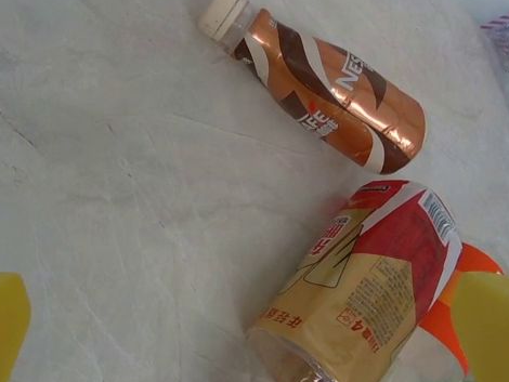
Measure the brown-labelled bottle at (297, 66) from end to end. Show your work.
True span ≈ 16.2 cm
Opposite edges: (211, 2), (415, 155)
Span in the image = √((415 - 211)² + (155 - 2)²) = 255 px
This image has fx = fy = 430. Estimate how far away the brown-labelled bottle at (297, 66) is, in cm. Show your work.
Distance from the camera = focal length × true span / span in the image = 430 × 16.2 / 255 = 27.3 cm
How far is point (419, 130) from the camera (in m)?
0.27
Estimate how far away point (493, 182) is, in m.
0.43
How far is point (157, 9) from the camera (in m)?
0.27
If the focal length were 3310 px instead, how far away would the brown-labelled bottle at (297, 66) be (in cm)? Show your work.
Distance from the camera = focal length × true span / span in the image = 3310 × 16.2 / 255 = 210.3 cm
